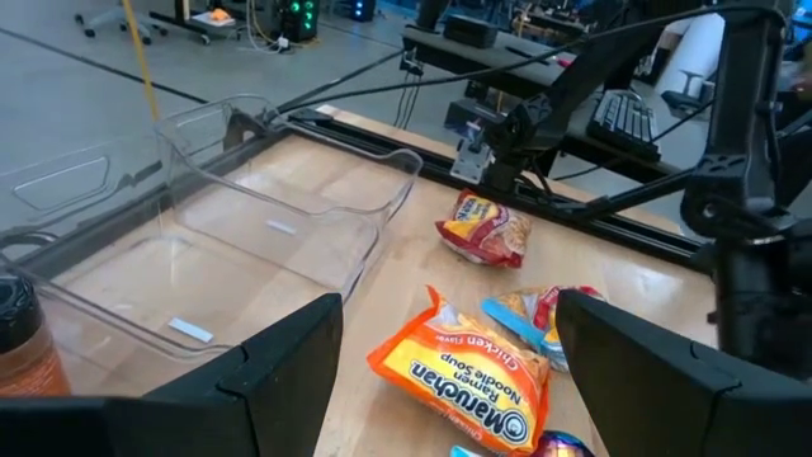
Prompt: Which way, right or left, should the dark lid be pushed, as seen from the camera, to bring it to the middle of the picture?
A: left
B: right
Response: B

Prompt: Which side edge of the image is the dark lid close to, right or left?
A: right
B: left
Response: B

